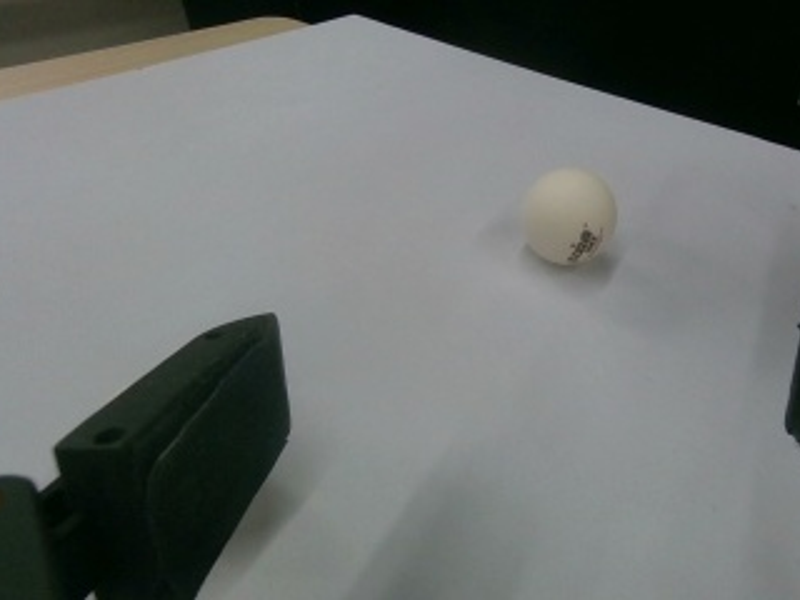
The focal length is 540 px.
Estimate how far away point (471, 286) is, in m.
0.22
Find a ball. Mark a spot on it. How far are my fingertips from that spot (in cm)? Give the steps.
Where the fingertips would meet: pixel (532, 331), depth ≈ 11.2 cm
Ball: pixel (568, 216), depth ≈ 20.8 cm
Ahead = object depth - fingertip depth = 20.8 - 11.2 = 9.6 cm
Right of the fingertips ≈ 2.3 cm
Down from the fingertips ≈ -3.8 cm
Distance = √(ahead² + right² + down²) = √(9.6² + 2.3² + (-3.8)²) = 10.6 cm
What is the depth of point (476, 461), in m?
0.16
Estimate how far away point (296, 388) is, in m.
0.17
